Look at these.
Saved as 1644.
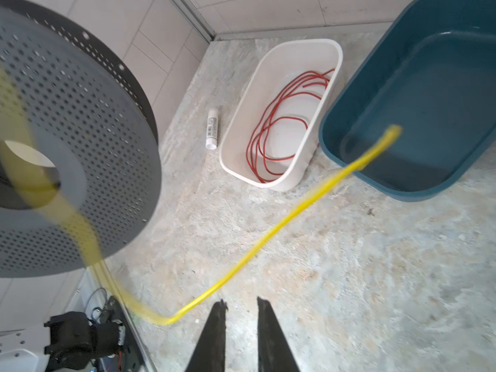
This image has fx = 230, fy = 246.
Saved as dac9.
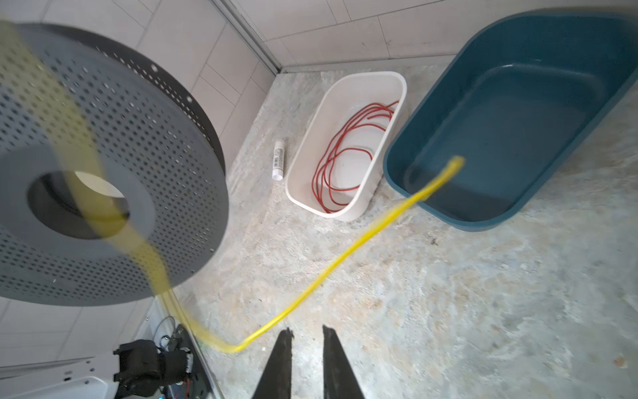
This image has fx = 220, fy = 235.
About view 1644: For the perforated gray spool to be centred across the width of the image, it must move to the right.
